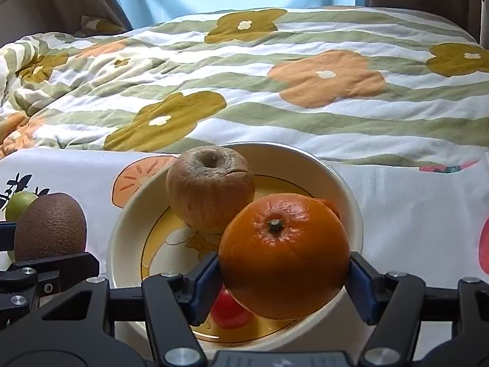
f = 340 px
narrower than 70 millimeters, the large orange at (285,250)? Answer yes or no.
Yes
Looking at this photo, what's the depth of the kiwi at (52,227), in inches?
Looks like 6.0 inches.
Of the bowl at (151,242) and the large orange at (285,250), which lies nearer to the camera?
The nearer one is the large orange.
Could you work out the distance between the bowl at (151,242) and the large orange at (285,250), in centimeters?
Roughly 20.4 centimeters.
